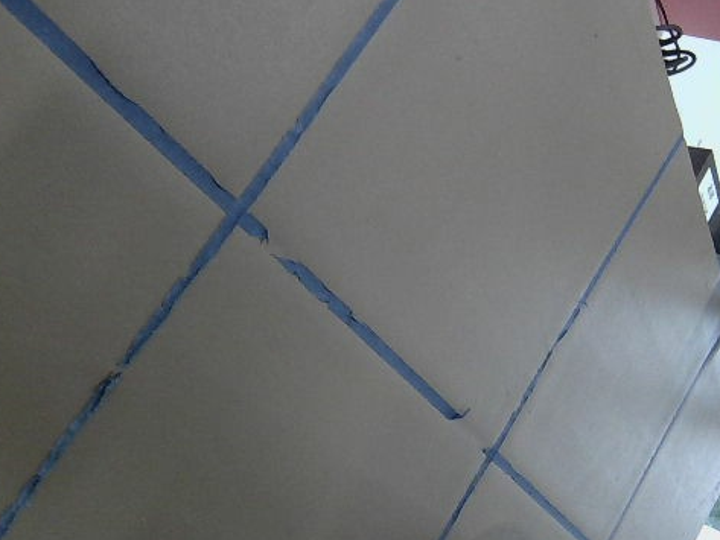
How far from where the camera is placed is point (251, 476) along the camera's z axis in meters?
0.46

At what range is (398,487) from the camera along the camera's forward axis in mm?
573

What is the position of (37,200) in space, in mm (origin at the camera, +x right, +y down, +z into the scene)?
(-145, -32, 316)

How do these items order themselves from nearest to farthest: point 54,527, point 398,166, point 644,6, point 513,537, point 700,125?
1. point 54,527
2. point 398,166
3. point 644,6
4. point 513,537
5. point 700,125

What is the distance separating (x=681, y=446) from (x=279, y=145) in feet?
2.93

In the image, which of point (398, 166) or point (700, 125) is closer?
point (398, 166)

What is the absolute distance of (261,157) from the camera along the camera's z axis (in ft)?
1.29

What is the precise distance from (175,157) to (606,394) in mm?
618

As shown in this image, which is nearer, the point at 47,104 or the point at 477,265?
the point at 47,104

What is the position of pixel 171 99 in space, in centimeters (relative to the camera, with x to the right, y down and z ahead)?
(-9.3, -8.4, 34.9)

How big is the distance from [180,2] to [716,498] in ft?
4.22

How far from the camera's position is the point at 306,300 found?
1.470ft

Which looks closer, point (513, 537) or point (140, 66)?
point (140, 66)

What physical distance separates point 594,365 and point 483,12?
42.6 cm

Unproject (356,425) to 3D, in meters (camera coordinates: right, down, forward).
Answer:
(-0.002, 0.113, 0.515)

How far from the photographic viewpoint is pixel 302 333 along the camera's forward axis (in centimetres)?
45.3

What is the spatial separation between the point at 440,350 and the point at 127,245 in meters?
0.29

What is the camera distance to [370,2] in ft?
1.38

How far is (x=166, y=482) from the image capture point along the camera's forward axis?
0.41 m

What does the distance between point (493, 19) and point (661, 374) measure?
59.3 centimetres

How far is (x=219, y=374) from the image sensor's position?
1.360ft

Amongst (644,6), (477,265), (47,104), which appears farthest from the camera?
(644,6)

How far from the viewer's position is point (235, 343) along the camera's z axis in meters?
0.42
